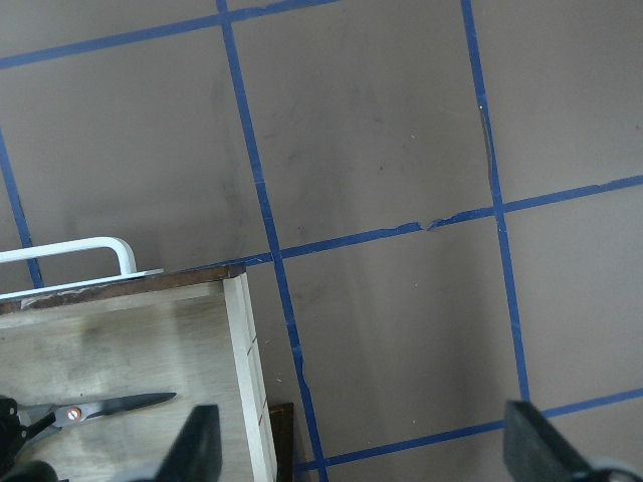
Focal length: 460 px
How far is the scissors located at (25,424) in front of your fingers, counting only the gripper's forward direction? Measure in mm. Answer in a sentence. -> The approach-axis offset between the TCP and the scissors located at (25,424) is 190 mm.
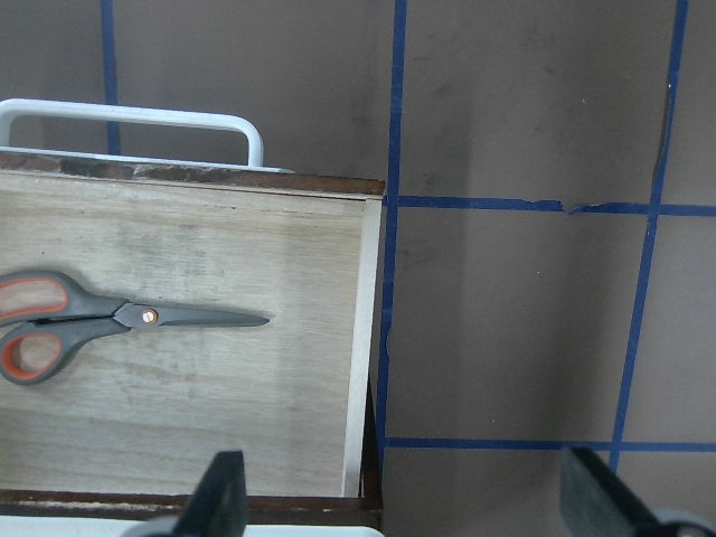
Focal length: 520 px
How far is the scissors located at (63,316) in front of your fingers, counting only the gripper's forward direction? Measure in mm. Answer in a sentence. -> The approach-axis offset between the TCP and the scissors located at (63,316) is 187 mm.
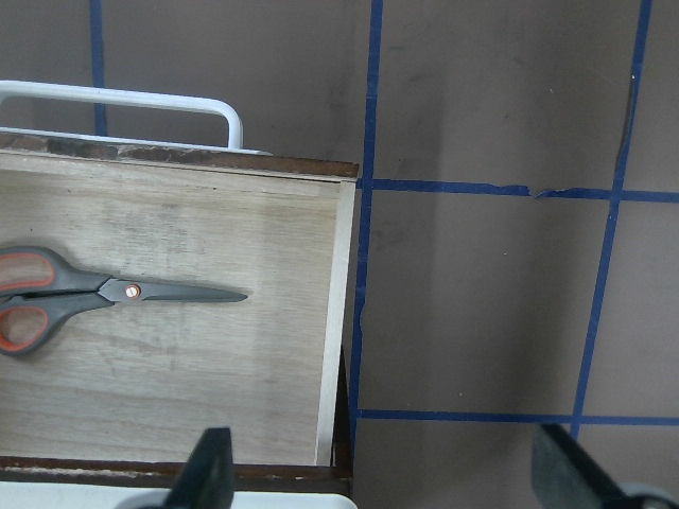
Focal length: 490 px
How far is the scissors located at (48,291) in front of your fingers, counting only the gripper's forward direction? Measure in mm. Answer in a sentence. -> The approach-axis offset between the TCP and the scissors located at (48,291) is 185 mm.
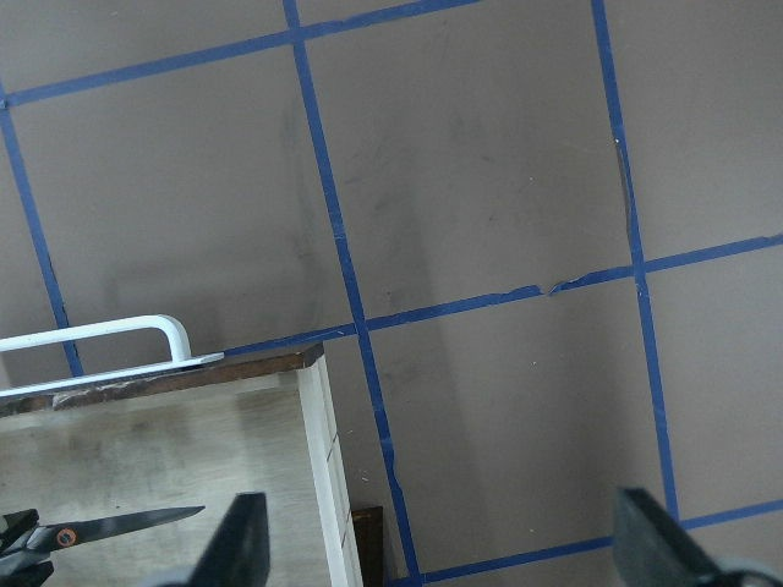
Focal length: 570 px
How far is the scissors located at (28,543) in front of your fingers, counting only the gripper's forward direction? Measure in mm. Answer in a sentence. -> The approach-axis offset between the TCP and the scissors located at (28,543) is 159 mm.
